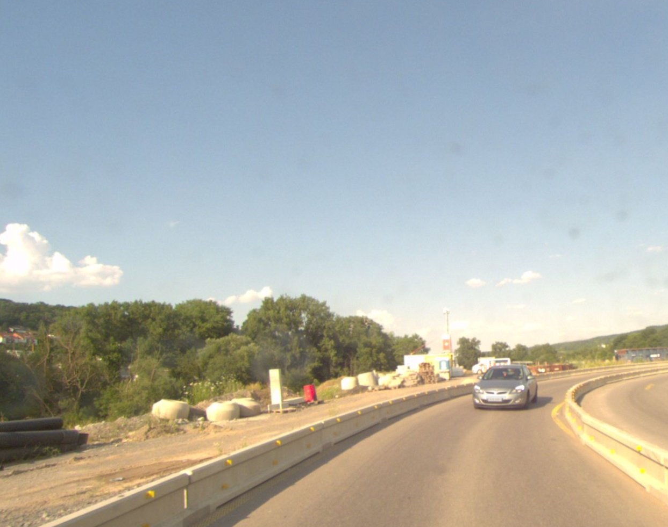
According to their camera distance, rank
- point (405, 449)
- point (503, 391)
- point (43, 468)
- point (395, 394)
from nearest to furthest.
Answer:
point (405, 449) < point (43, 468) < point (503, 391) < point (395, 394)

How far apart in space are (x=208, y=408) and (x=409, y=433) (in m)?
13.5

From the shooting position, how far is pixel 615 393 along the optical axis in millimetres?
19528

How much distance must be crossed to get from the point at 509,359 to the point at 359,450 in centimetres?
5678

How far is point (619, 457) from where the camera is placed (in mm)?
5721

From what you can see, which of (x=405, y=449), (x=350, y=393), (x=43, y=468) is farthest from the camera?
(x=350, y=393)

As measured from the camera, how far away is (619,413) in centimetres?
1275

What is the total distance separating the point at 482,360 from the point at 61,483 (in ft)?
201

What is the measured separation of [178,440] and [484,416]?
31.2ft

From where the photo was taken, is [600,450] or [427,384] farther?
[427,384]

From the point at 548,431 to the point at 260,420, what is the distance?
1344 centimetres

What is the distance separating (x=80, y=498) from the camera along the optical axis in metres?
9.00

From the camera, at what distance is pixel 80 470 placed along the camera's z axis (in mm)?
12267

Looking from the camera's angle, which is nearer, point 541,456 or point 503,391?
point 541,456

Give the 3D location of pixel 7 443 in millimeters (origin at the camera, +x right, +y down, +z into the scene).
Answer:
(-7700, 4563, 13929)

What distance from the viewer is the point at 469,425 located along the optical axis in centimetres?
1165

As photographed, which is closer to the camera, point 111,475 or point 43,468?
point 111,475

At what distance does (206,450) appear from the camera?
45.1 feet

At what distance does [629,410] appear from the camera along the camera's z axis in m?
13.4

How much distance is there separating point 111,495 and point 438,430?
6469 mm

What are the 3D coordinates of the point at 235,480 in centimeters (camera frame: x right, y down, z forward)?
(-113, 257, 596)

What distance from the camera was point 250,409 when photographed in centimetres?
2203

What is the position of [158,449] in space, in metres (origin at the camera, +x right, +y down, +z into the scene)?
(-4.63, 5.16, 14.51)
